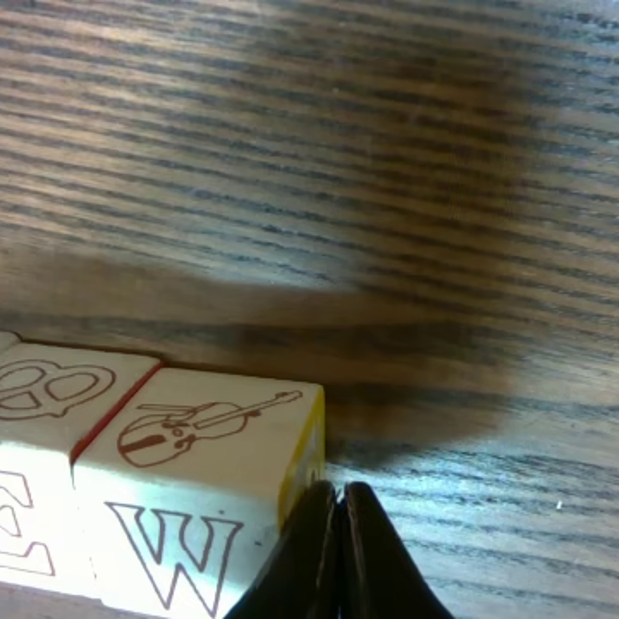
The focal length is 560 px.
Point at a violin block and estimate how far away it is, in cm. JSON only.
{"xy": [198, 466], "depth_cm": 7.8}
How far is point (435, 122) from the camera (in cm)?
7.9
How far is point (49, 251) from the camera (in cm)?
10.0
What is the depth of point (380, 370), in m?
0.096
